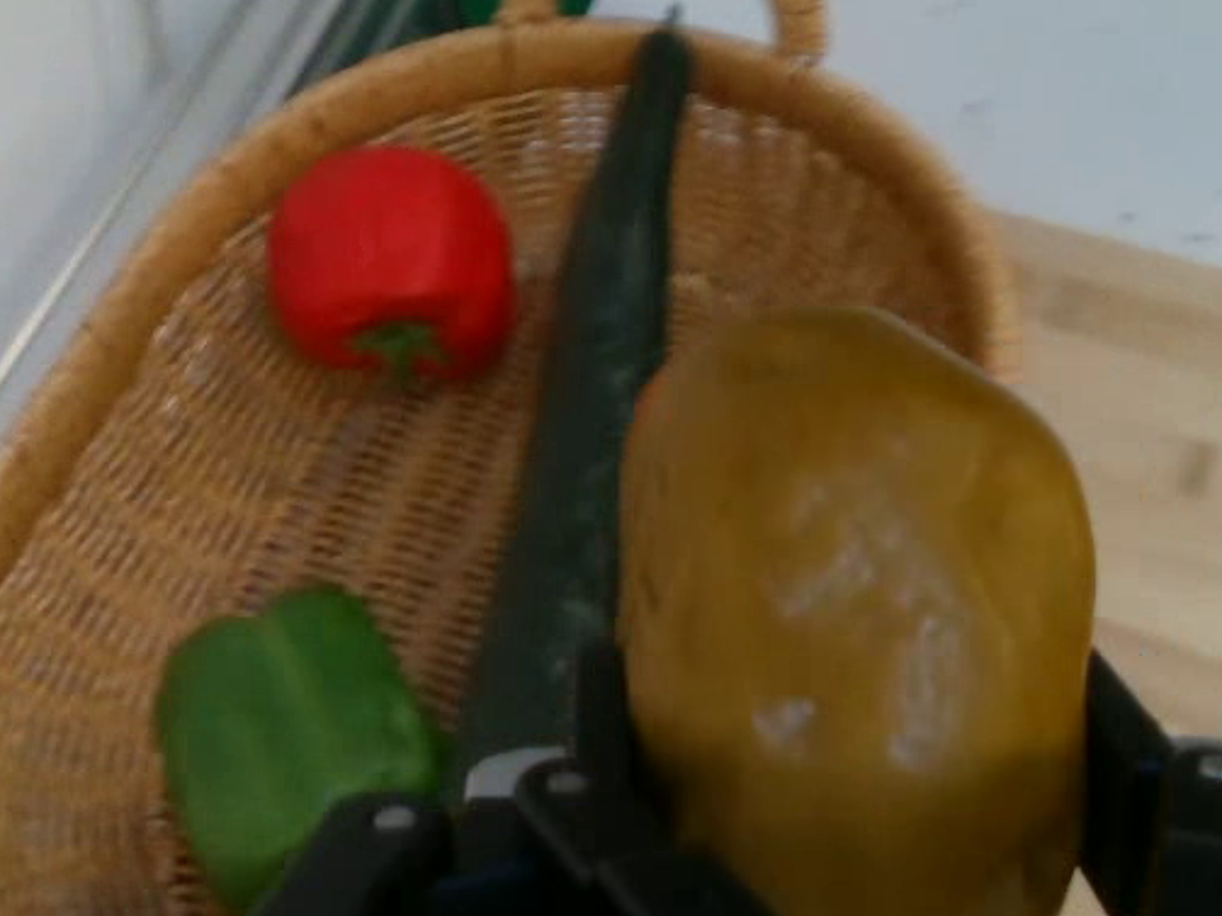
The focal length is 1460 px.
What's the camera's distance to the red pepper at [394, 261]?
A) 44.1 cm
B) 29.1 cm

A) 44.1 cm

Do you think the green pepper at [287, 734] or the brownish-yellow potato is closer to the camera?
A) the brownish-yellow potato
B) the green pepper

A) the brownish-yellow potato

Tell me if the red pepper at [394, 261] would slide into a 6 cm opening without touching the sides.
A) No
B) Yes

A) No

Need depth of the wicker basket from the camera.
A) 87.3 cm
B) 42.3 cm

B) 42.3 cm

